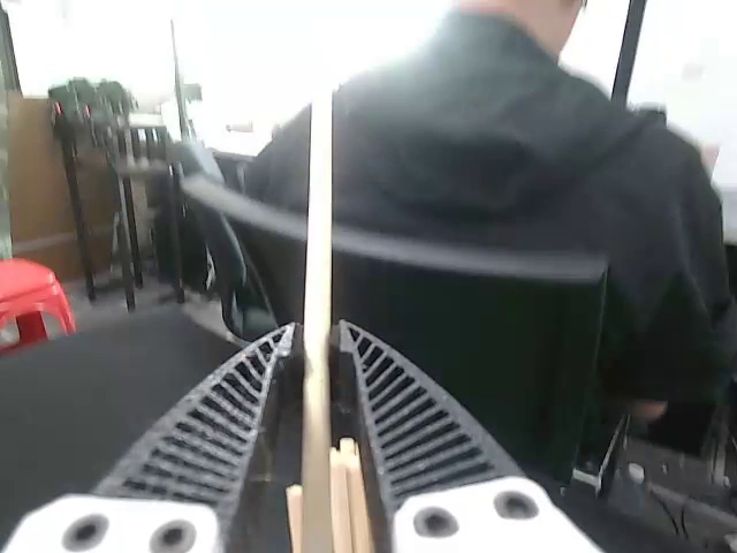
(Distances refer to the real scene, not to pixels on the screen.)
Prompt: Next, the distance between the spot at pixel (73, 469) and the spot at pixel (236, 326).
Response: 373 mm.

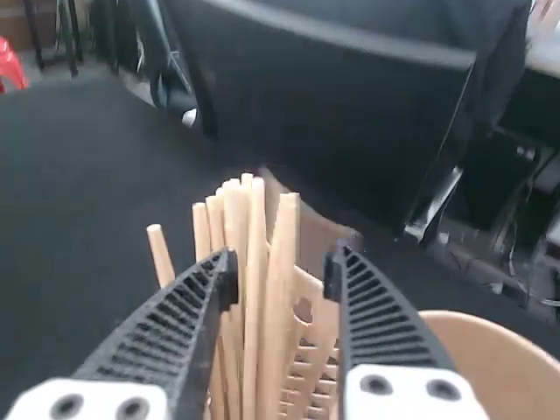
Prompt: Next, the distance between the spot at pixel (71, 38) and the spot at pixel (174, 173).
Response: 780 mm.

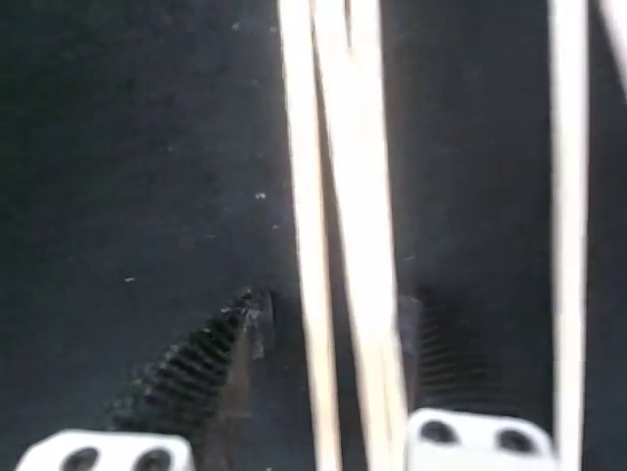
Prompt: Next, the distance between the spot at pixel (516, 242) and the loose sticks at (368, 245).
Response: 39 mm.

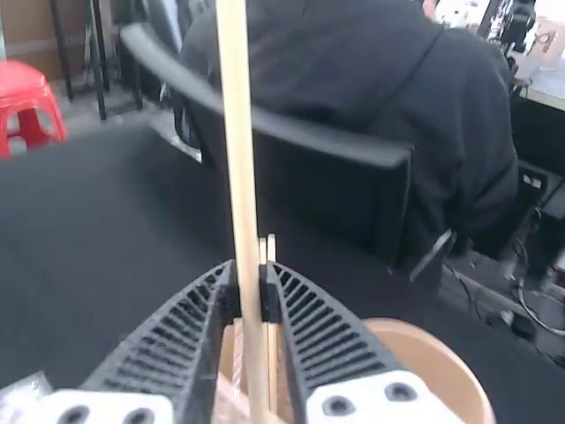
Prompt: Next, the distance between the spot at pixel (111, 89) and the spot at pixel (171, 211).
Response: 905 mm.

